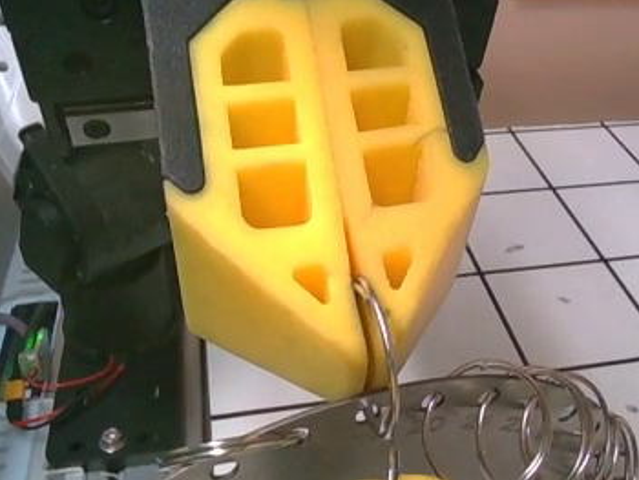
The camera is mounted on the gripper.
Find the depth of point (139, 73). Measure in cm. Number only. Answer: 15.4
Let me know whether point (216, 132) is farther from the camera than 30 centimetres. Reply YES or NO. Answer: NO.
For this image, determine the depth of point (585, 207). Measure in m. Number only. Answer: 0.591
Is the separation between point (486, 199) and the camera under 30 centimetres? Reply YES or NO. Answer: NO.
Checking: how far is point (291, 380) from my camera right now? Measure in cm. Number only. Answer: 11.5
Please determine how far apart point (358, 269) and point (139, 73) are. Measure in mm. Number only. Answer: 75
